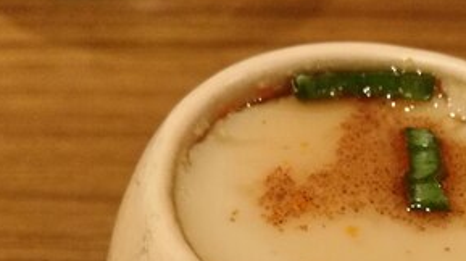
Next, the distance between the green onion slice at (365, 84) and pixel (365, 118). 0.006 m.
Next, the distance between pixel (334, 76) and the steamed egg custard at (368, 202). 0.027 m.
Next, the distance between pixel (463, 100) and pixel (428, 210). 0.027 m.
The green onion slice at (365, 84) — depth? 0.256 m.
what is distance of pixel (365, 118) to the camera 0.255 m.
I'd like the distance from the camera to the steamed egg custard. 0.240 m.
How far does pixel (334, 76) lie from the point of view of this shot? 0.255 m.
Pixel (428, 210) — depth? 0.238 m.
